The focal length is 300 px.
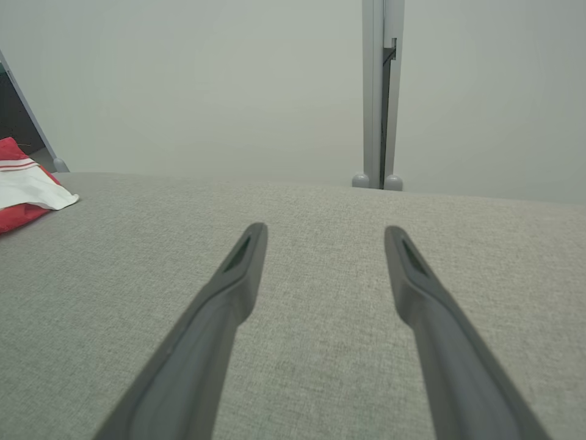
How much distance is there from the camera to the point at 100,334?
0.213 m

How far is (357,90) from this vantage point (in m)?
0.541

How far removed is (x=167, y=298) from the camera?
231 millimetres

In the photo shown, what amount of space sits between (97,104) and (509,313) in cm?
96.9

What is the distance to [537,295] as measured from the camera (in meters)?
0.183

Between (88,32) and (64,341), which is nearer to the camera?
(64,341)

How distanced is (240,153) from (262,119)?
0.109m

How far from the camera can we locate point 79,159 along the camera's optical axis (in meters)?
0.969

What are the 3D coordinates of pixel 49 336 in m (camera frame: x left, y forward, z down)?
(0.167, 0.219, 0.080)

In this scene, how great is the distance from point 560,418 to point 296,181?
2.046 feet

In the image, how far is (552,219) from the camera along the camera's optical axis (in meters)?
0.257

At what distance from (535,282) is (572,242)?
75 mm

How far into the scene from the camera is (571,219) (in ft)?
0.834

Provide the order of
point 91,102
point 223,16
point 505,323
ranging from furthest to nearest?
point 91,102 → point 223,16 → point 505,323

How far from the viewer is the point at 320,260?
0.793ft

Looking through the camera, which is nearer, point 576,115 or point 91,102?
point 576,115

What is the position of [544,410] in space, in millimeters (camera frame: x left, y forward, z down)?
(-123, 129, 94)

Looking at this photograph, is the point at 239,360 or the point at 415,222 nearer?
the point at 239,360

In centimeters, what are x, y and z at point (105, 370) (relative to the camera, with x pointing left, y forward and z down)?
(11.2, 18.9, 9.0)

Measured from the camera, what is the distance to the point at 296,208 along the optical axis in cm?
32.3

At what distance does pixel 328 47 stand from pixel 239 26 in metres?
0.175

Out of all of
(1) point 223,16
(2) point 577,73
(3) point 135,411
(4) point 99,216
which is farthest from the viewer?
(1) point 223,16

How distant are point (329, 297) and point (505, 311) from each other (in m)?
0.116
